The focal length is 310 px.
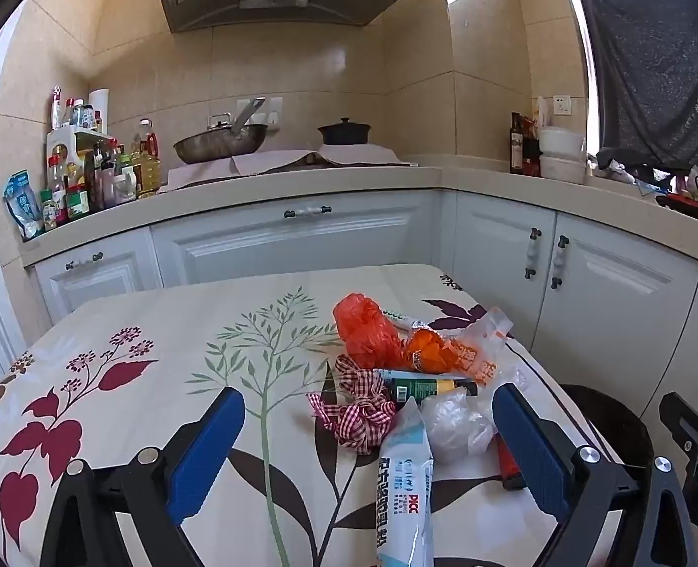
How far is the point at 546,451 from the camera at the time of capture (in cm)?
6.4

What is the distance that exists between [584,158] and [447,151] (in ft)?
1.71

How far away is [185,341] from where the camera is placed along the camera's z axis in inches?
13.41

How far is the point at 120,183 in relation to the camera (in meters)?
0.65

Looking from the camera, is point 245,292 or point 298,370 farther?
point 245,292

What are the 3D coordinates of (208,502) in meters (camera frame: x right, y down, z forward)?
(-0.095, 0.140, 0.146)

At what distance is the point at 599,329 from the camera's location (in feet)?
1.52

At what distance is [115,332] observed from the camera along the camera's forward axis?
1.211ft

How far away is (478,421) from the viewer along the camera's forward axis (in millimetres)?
166

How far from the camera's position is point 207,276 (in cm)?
70.6

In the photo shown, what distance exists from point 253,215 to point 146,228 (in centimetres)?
26.7

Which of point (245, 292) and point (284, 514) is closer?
point (284, 514)

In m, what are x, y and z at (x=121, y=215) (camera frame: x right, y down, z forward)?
(-0.531, -0.168, 0.556)

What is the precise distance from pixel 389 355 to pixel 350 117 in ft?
4.13

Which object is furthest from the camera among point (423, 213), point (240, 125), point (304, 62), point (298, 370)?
point (304, 62)

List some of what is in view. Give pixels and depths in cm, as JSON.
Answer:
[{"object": "orange plastic bag", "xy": [368, 332], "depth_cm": 26.3}, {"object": "red checked ribbon", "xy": [360, 409], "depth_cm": 19.9}, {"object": "dark bottle", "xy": [427, 386], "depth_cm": 22.1}, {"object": "white-blue packet", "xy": [404, 508], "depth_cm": 12.4}, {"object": "floral tablecloth", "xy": [163, 349], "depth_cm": 32.3}, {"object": "wok", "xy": [221, 145], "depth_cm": 77.4}]

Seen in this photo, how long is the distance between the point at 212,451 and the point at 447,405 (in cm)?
15.6

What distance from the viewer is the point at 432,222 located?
90.2cm
